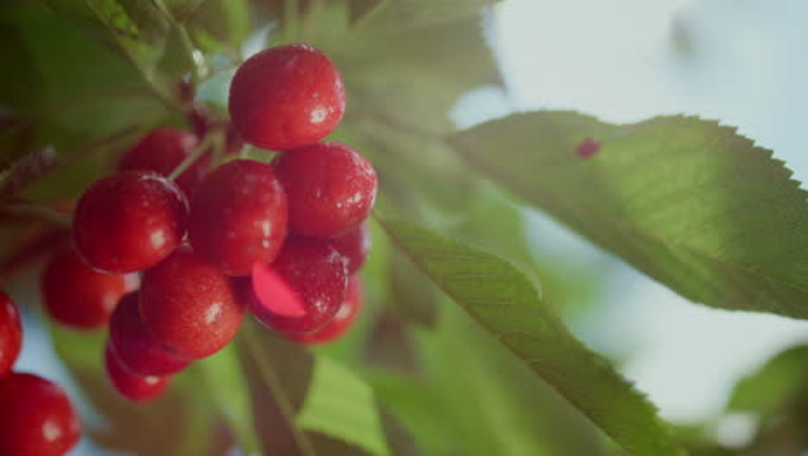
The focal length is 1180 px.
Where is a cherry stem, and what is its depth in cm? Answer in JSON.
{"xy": [194, 156], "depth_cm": 23.5}
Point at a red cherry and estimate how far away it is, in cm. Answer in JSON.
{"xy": [239, 216], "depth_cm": 20.6}
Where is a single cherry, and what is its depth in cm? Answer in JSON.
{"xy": [287, 97], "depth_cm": 21.2}
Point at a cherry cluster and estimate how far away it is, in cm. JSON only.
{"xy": [221, 232], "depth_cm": 20.7}
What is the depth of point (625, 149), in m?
0.25
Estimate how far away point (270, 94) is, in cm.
21.3
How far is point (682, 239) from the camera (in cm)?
24.2
